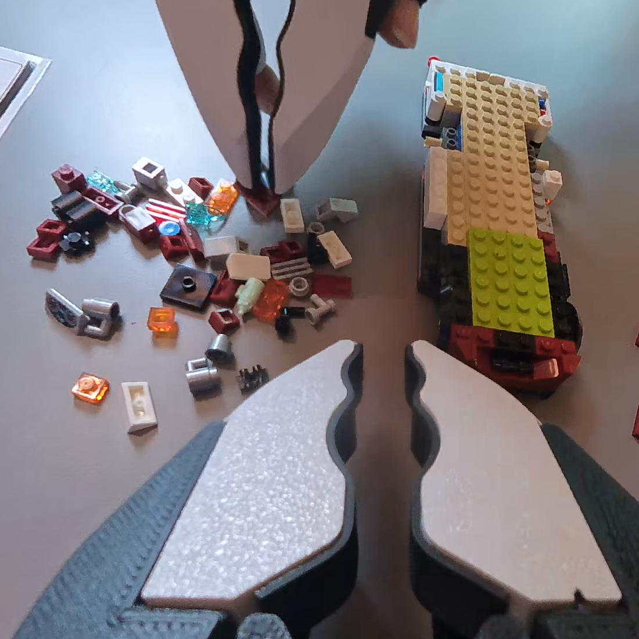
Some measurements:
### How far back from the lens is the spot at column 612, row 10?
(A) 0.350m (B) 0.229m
A

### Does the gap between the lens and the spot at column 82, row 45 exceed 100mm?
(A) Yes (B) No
A

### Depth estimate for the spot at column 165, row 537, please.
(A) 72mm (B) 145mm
A

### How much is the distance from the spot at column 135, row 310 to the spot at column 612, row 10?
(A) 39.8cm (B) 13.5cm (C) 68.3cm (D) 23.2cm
A

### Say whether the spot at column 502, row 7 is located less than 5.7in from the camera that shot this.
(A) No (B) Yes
A

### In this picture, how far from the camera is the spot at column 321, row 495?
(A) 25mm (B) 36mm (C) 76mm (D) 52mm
C

